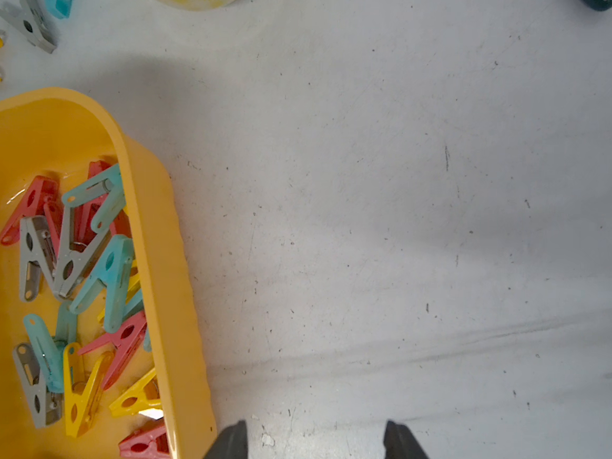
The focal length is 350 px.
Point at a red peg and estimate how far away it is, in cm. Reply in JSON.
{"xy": [42, 189], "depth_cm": 24.6}
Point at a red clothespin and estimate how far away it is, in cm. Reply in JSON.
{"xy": [144, 446], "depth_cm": 23.1}
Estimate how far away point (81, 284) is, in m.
0.247
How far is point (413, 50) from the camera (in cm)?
22.3
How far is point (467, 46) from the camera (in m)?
0.218
